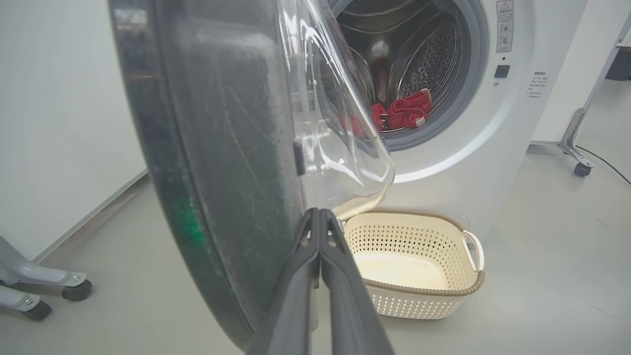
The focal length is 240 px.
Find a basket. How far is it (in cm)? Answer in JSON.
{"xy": [421, 274], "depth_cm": 56.1}
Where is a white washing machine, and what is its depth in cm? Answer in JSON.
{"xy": [478, 50], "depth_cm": 37.8}
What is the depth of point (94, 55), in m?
0.744
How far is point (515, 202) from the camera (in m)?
0.759
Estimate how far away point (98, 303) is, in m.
0.558
